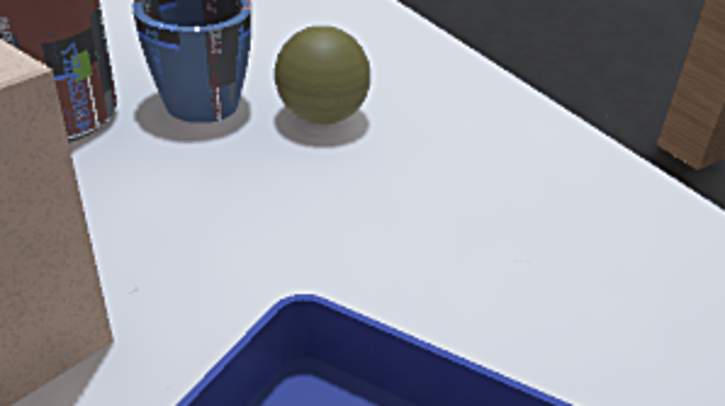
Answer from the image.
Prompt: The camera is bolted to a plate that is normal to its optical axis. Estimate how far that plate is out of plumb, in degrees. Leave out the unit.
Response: 37

